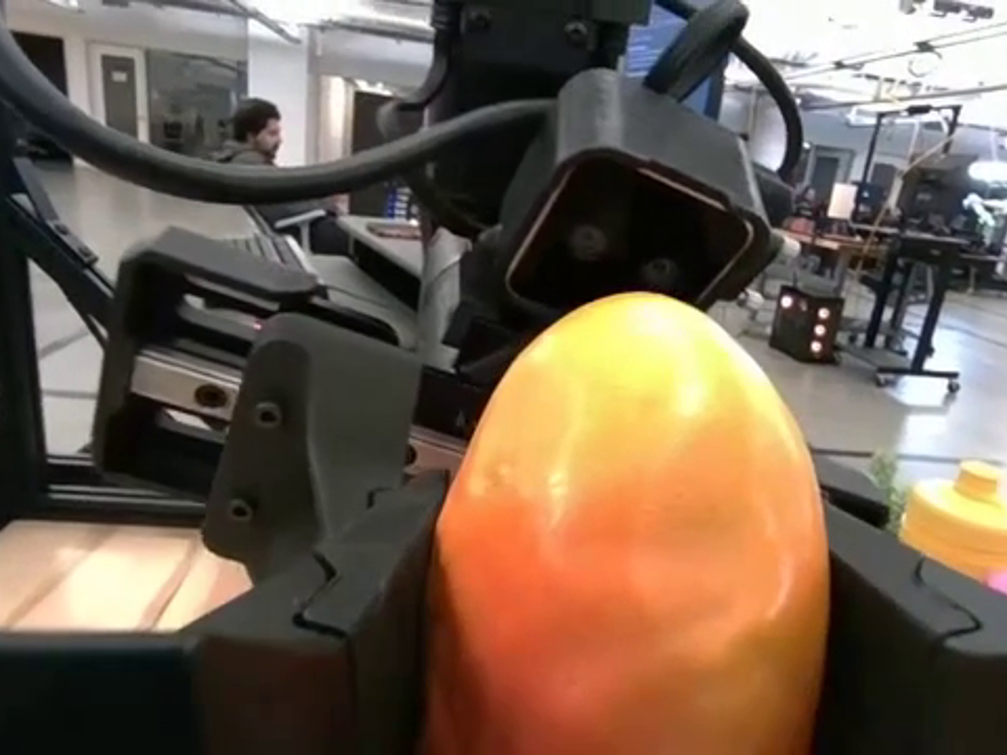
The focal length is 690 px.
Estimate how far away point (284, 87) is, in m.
4.93
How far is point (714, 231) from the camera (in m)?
0.14
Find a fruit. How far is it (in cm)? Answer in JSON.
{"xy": [632, 567], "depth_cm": 6.8}
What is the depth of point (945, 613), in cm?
6.2
